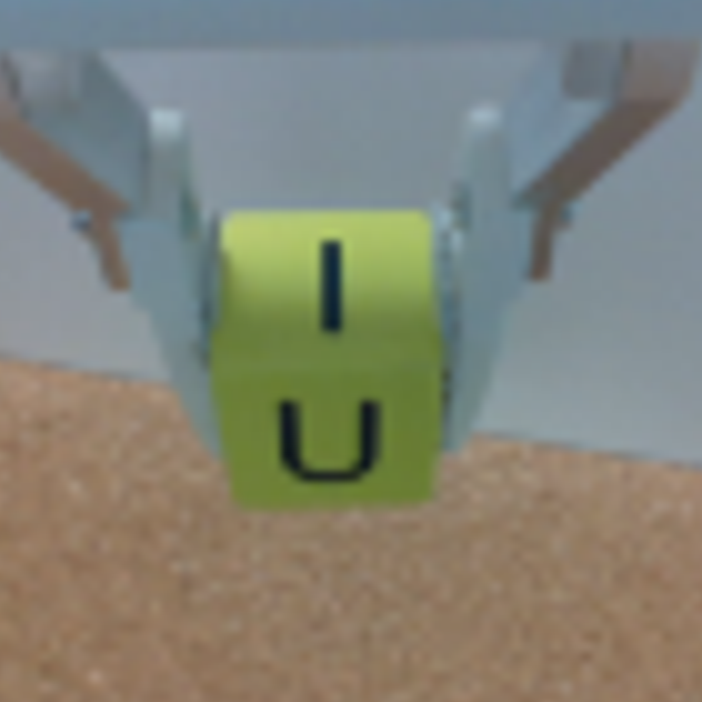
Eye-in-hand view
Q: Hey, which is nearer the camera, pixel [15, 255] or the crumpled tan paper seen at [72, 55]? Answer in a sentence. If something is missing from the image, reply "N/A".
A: N/A
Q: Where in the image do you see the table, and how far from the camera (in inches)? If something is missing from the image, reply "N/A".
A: [356, 636], 16.1 inches
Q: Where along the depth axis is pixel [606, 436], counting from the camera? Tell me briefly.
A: 19.7 inches, roughly.
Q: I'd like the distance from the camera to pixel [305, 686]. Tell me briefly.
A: Roughly 15.4 inches from the viewpoint.
